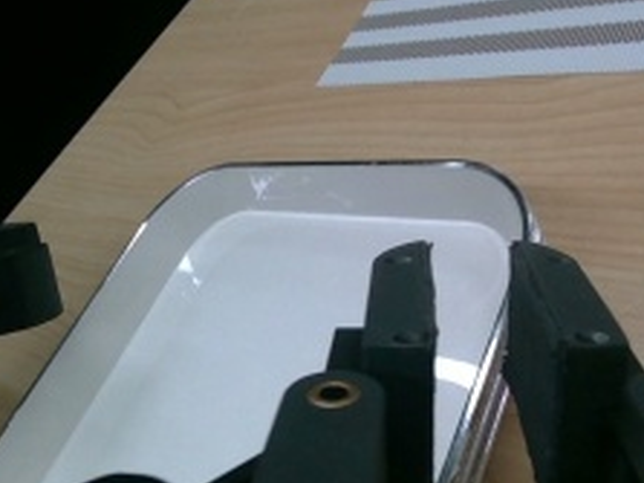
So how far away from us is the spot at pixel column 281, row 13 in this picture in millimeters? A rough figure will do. 370 mm
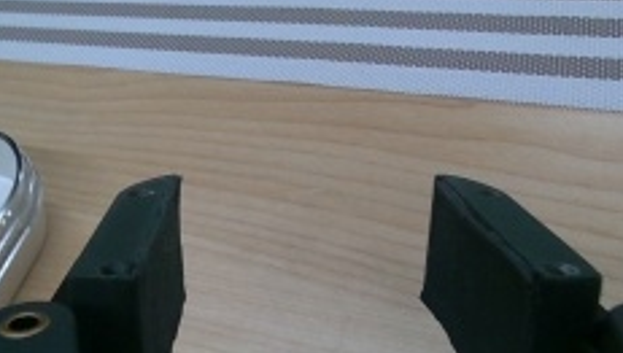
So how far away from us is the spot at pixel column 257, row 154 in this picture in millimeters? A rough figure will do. 216 mm
